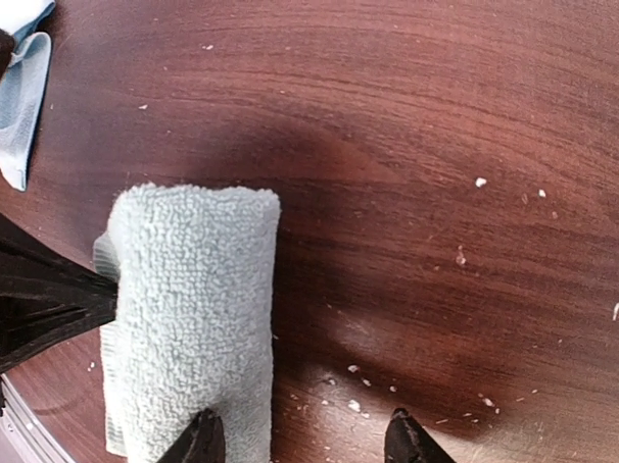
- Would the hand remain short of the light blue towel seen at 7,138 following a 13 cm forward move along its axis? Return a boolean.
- true
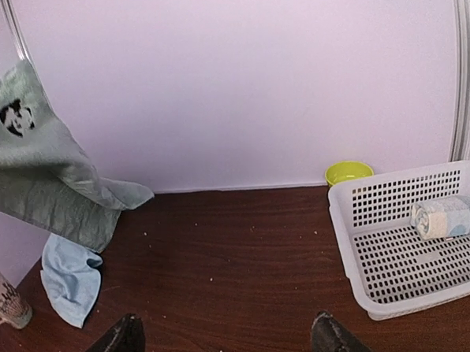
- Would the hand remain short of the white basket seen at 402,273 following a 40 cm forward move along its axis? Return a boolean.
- false
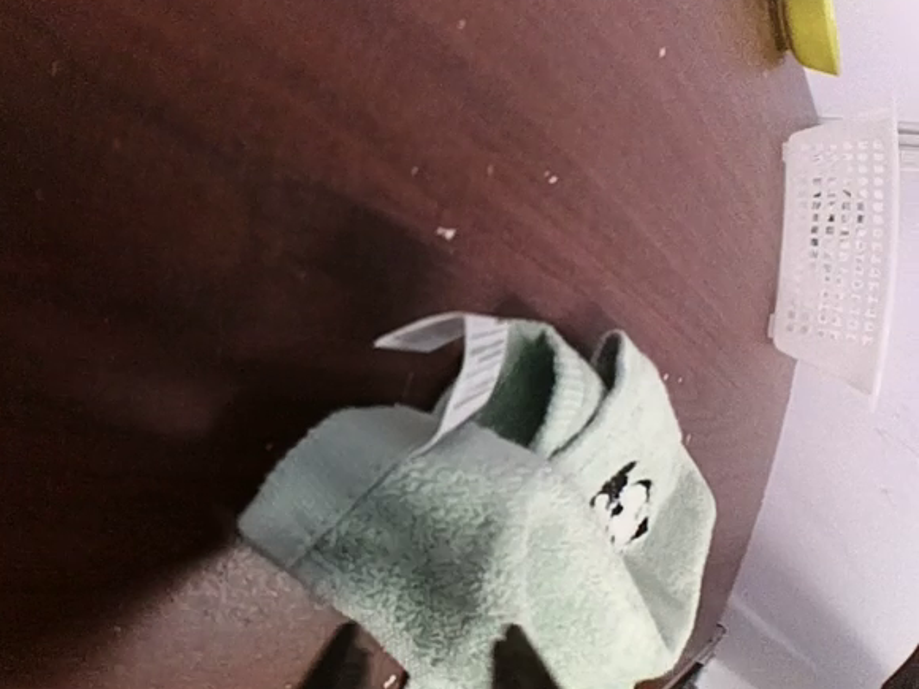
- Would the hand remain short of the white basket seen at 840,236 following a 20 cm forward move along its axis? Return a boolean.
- true
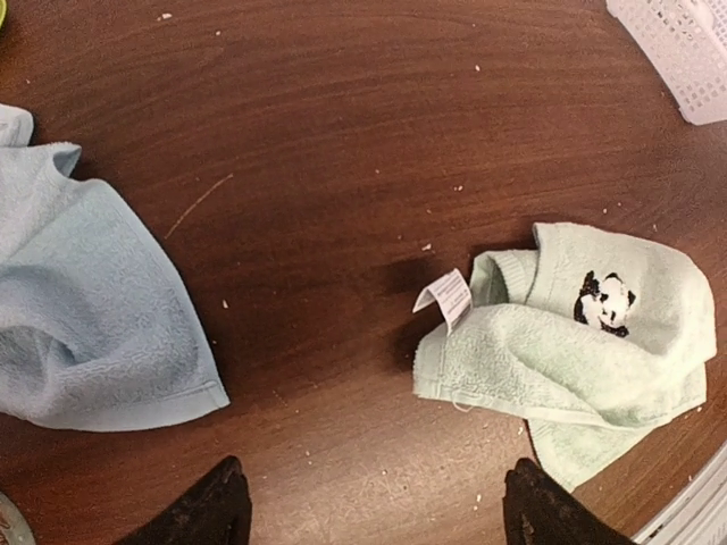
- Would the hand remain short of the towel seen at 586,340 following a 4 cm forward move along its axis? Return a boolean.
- true
